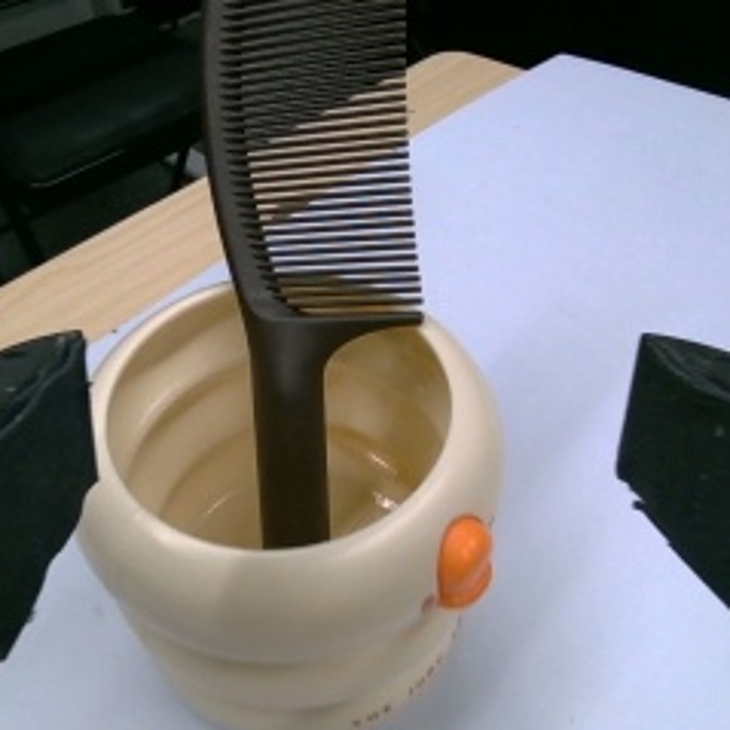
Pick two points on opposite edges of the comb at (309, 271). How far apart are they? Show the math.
True size ≈ 4.5 cm
Endpoints: (233, 275), (416, 266)
Size in the image = √((416 − 233)² + (275 − 266)²) = 183 px
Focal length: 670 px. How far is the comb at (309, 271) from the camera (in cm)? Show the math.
Depth = focal length × true size / size in the image = 670 × 4.5 / 183 = 16.5 cm
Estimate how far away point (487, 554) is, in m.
0.13
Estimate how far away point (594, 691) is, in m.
0.20
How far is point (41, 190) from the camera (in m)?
0.86
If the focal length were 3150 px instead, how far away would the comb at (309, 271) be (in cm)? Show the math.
Depth = focal length × true size / size in the image = 3150 × 4.5 / 183 = 77.5 cm
